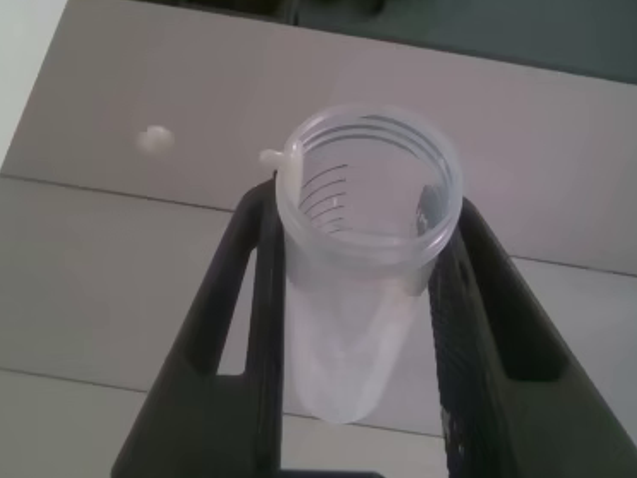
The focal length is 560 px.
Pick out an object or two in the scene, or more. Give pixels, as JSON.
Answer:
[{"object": "tube", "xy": [362, 262]}]

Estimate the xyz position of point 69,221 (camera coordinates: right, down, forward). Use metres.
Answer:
(-0.524, -0.036, 1.156)

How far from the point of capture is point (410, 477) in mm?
1026

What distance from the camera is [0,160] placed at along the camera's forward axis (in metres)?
0.343

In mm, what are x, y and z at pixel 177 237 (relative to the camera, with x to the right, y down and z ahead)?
(-298, -4, 1170)

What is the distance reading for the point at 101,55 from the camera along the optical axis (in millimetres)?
1098

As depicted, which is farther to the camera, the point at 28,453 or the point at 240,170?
the point at 240,170

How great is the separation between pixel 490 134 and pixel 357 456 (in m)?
0.687

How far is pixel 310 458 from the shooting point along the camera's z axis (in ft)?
3.330

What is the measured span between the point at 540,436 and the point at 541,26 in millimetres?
3342

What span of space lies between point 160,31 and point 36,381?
70.6 cm

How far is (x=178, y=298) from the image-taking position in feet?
3.666

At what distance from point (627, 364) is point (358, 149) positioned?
50.77 inches

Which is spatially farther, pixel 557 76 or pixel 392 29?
pixel 392 29

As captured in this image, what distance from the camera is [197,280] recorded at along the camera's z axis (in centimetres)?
113.6

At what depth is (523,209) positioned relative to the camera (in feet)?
4.001

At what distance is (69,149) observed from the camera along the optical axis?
1.165 meters
